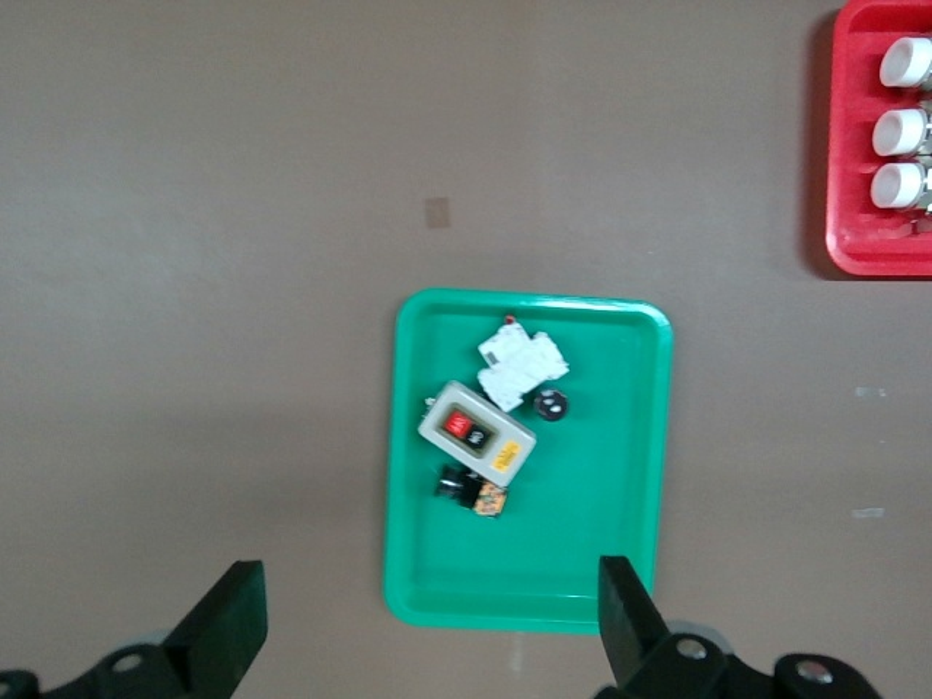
1. How far is the tray located at x=516, y=571 laterally from where the fingertips are?
Close to 56 millimeters to the right.
2. What's the remaining forward stroke to the tray located at x=516, y=571?
About 397 millimeters.
